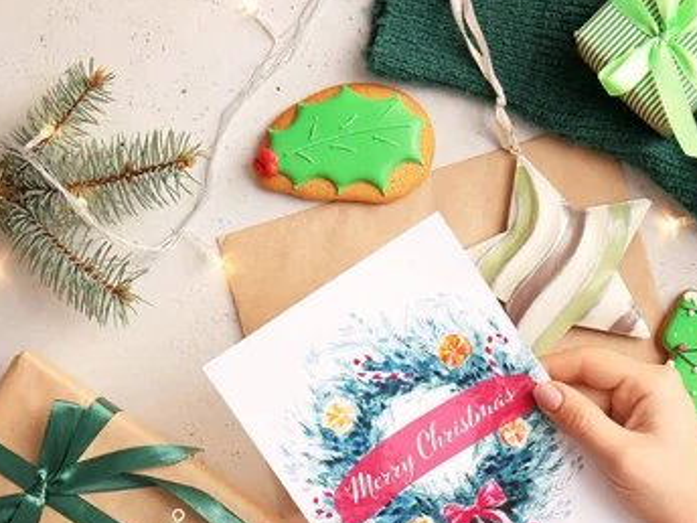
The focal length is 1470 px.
depth of the greeting card at (426,451)	68.5 centimetres.
sensor-to-green ribbon bow at (69,501) distance	68.0 centimetres.
Distance (the kraft paper envelope at (462,205), the greeting card at (426,451))	14.2 centimetres.
estimated depth of the kraft paper envelope at (462,205)	75.4 centimetres.
depth of point (90,165)	70.6 centimetres.
viewer distance to point (215,438)	74.3 centimetres.
estimated depth of point (321,242)	74.5 centimetres.
point (134,339) depth	74.3 centimetres.
